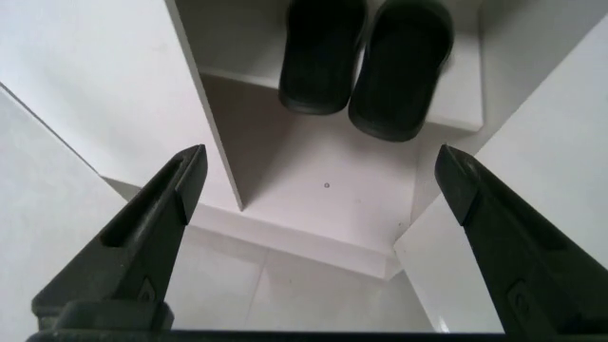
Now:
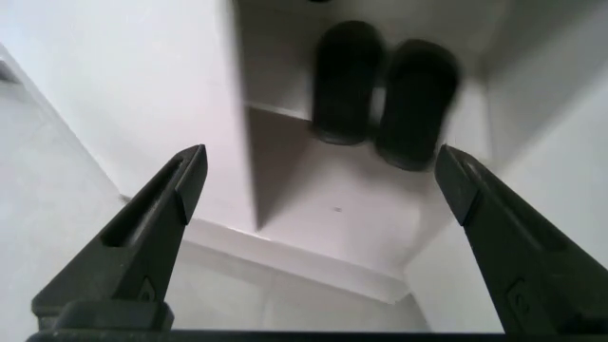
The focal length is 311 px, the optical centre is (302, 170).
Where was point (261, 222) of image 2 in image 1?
[246, 200]
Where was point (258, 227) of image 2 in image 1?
[244, 205]
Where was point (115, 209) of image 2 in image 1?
[105, 192]
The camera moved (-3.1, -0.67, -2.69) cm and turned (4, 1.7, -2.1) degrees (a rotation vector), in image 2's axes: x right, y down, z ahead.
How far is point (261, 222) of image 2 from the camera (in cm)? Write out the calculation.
In image 1: (246, 200)
Lens distortion: small
Corrected for the turn = (246, 200) rotated by (-4, -1.7, 2.1) degrees = (234, 220)
Disparity in x = 234 - 261 = -27 px
Pixels from centre = 234 - 302 = -68 px
Depth = (focal length * move right - pixels from centre * move ahead) / disparity = (311 * (-3.1) - (-68) * (-2.69)) / (-27) = (-964.1 - 182.92) / (-27) = -1147.02 / (-27) = 42.5 cm
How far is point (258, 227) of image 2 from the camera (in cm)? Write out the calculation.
In image 1: (244, 205)
Lens distortion: small
Corrected for the turn = (244, 205) rotated by (-4, -1.7, 2.1) degrees = (232, 225)
Disparity in x = 232 - 258 = -26 px
Pixels from centre = 232 - 302 = -70 px
Depth = (focal length * move right - pixels from centre * move ahead) / disparity = (311 * (-3.1) - (-70) * (-2.69)) / (-26) = (-964.1 - 188.3) / (-26) = -1152.4 / (-26) = 44.3 cm
